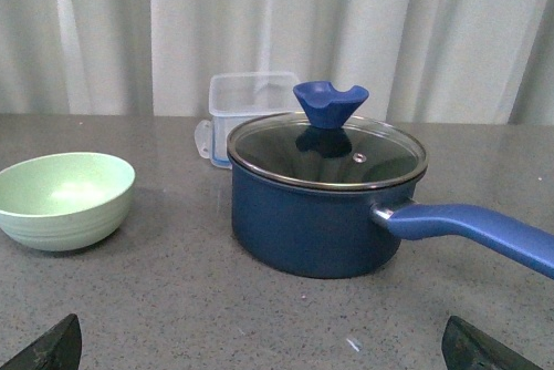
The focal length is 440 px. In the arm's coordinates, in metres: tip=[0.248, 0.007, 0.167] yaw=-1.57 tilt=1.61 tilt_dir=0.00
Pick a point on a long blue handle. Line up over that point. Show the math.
Long blue handle: pixel (482, 228)
Where the gripper would land: below the image
Error right in the image ≈ 0.148 m
Error up in the image ≈ 0.153 m
Image right, in the arm's axes = (cos(yaw), sin(yaw)) = (cos(-1.57), sin(-1.57)) = (0.001, -1.000)
Image up, in the arm's axes = (-sin(yaw), cos(yaw)) = (1.000, 0.001)
Move = error right · image right + error up · image up = 0.148 · (0.001, -1.000) + 0.153 · (1.000, 0.001) = (0.153, -0.148) m
New position = tip + move = (0.248, 0.007) + (0.153, -0.148) = (0.401, -0.141) m
Length of the move = √(0.153² + (-0.148)²) = 0.213 m
Lined up before the move (within 0.02 m)? 0.213 ≥ 0.02, so no
